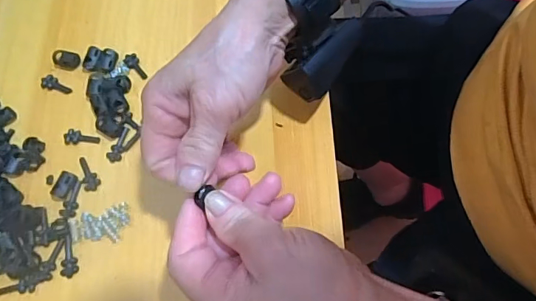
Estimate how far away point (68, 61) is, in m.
0.364
